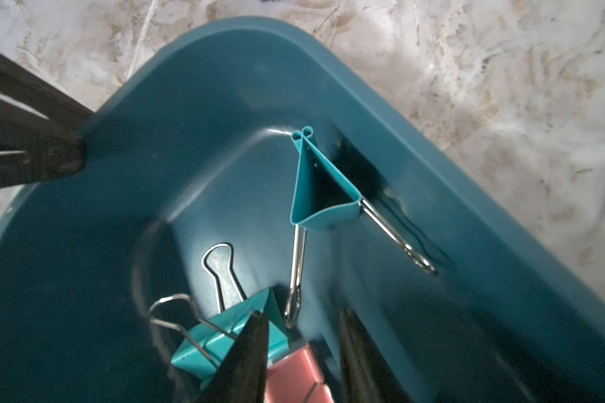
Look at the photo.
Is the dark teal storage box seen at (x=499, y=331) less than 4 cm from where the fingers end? No.
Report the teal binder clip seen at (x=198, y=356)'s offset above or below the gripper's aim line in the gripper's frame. Down 3.0 cm.
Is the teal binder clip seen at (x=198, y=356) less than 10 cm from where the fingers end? Yes.
